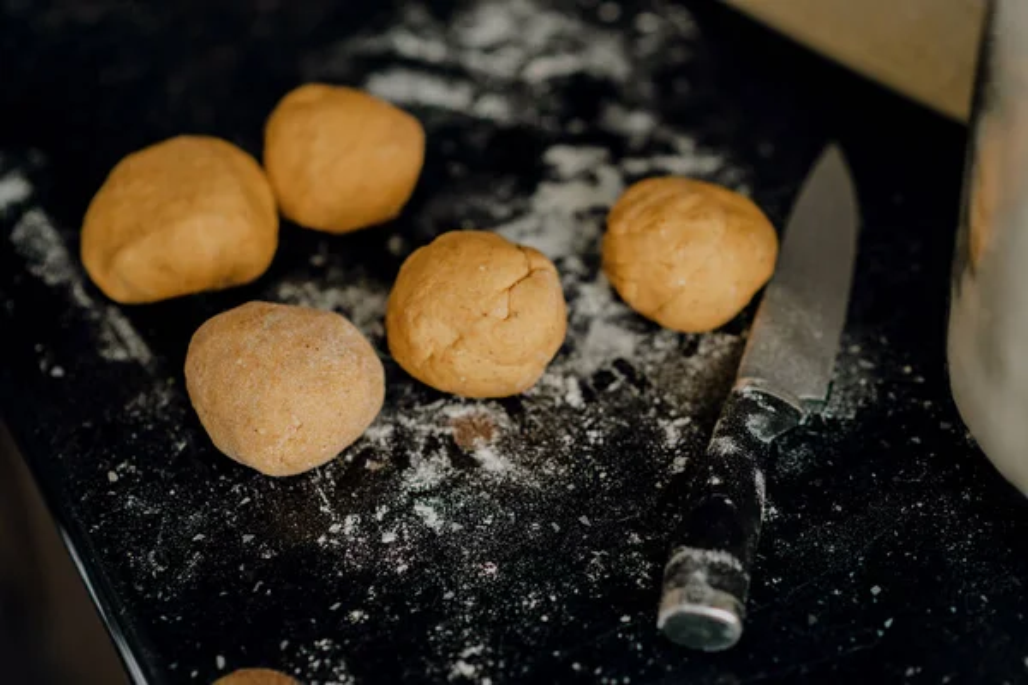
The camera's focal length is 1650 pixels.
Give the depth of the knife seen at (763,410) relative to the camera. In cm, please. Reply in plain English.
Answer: The image puts the knife seen at (763,410) at a depth of 59.5 cm.
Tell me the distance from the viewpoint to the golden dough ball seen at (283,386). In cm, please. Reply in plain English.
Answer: The estimated depth of the golden dough ball seen at (283,386) from the camera is 57.7 cm.
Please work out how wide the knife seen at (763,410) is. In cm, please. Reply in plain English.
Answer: To fit around the knife seen at (763,410), the fingers should spread 2.6 cm.
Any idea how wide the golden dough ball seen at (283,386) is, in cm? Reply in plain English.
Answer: Side to side, the width of the golden dough ball seen at (283,386) is about 7.0 cm.
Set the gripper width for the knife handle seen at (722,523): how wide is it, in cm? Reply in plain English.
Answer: The knife handle seen at (722,523) has a width of 2.5 cm.
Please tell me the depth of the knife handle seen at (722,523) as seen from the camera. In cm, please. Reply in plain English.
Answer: From the viewpoint of this photo, the knife handle seen at (722,523) is 55.0 cm away.
